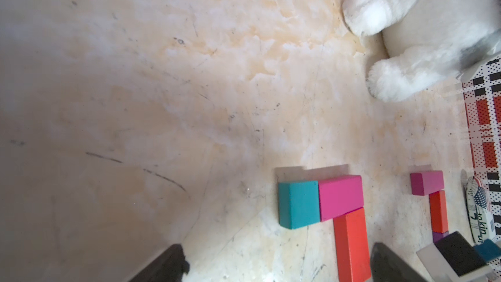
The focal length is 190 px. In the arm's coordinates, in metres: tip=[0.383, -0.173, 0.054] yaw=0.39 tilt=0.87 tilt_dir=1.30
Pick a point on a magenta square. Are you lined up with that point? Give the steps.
Magenta square: pixel (341, 193)
Spot straight below the gripper: (240, 236)
Offset right in the image ≈ 0.086 m
Offset up in the image ≈ 0.023 m
Image right, in the arm's axes = (cos(yaw), sin(yaw)) = (cos(0.39), sin(0.39)) = (0.925, 0.380)
Image up, in the arm's axes = (-sin(yaw), cos(yaw)) = (-0.380, 0.925)
Move = offset right × image right + offset up × image up = 0.086 × (0.925, 0.380) + 0.023 × (-0.380, 0.925) = (0.071, 0.054) m
Target = tip + move = (0.383, -0.173) + (0.071, 0.054) = (0.454, -0.119) m
Length of the move = √(0.071² + 0.054²) = 0.089 m
Lined up (within 0.02 m)? 0.089 ≥ 0.02, so no
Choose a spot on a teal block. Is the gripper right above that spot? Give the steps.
Teal block: pixel (299, 194)
Spot straight below the gripper: (240, 236)
Offset right in the image ≈ 0.038 m
Offset up in the image ≈ 0.023 m
Image right, in the arm's axes = (cos(yaw), sin(yaw)) = (cos(0.39), sin(0.39)) = (0.925, 0.380)
Image up, in the arm's axes = (-sin(yaw), cos(yaw)) = (-0.380, 0.925)
Move = offset right × image right + offset up × image up = 0.038 × (0.925, 0.380) + 0.023 × (-0.380, 0.925) = (0.026, 0.036) m
Target = tip + move = (0.383, -0.173) + (0.026, 0.036) = (0.409, -0.137) m
Length of the move = √(0.026² + 0.036²) = 0.044 m
Lined up (within 0.02 m)? 0.044 ≥ 0.02, so no
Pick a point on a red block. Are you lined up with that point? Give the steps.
Red block: pixel (351, 233)
Spot straight below the gripper: (240, 236)
Offset right in the image ≈ 0.100 m
Offset up in the image ≈ -0.010 m
Image right, in the arm's axes = (cos(yaw), sin(yaw)) = (cos(0.39), sin(0.39)) = (0.925, 0.380)
Image up, in the arm's axes = (-sin(yaw), cos(yaw)) = (-0.380, 0.925)
Move = offset right × image right + offset up × image up = 0.100 × (0.925, 0.380) + (-0.010) × (-0.380, 0.925) = (0.096, 0.029) m
Target = tip + move = (0.383, -0.173) + (0.096, 0.029) = (0.479, -0.144) m
Length of the move = √(0.096² + 0.029²) = 0.100 m
Lined up (within 0.02 m)? 0.100 ≥ 0.02, so no
